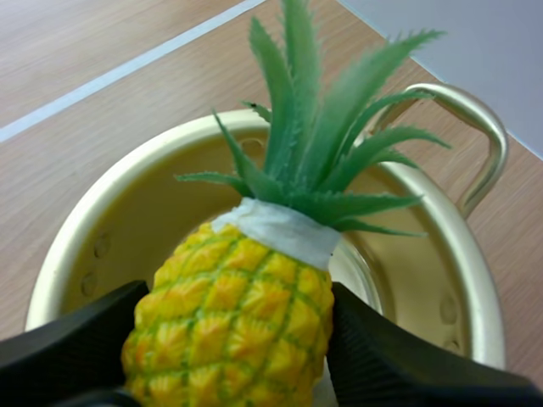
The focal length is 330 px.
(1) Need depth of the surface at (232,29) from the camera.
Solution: approx. 26.9 centimetres
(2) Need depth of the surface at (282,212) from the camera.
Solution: approx. 9.0 centimetres
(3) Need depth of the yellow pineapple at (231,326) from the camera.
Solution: approx. 7.3 centimetres
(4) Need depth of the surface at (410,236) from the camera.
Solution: approx. 13.4 centimetres
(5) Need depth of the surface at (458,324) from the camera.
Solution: approx. 11.5 centimetres
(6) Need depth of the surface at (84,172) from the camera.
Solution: approx. 21.6 centimetres
